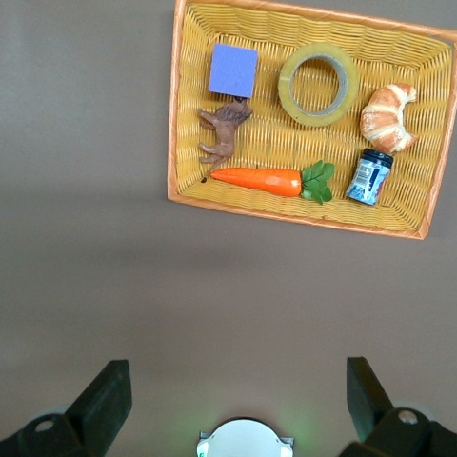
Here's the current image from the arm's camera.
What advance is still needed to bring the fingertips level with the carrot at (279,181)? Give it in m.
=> Approximately 0.416 m
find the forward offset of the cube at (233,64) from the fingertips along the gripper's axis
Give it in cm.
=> Approximately 36.1 cm
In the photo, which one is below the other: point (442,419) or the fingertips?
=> Point (442,419)
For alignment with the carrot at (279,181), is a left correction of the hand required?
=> No
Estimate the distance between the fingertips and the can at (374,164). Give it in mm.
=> Approximately 444 mm
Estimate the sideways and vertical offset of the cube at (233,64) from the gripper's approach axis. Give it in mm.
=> Left 27 mm and up 243 mm
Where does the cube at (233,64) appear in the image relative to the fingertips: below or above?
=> Above
